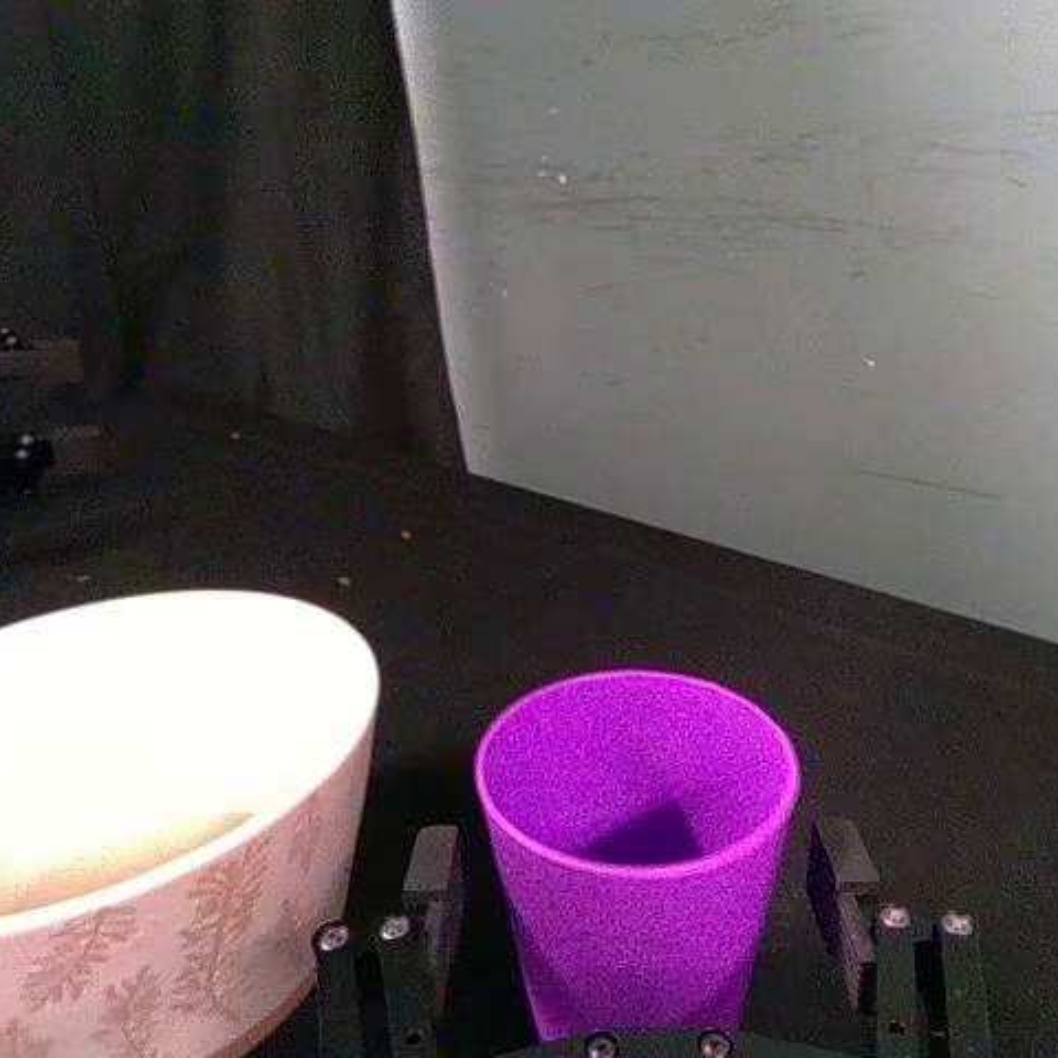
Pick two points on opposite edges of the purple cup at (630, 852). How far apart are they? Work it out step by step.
True size ≈ 5.5 cm
Endpoints: (497, 860), (783, 843)
Size in the image = √((783 − 497)² + (860 − 843)²) = 287 px
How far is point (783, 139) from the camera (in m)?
0.673
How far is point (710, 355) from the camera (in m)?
0.778
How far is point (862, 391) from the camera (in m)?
0.696
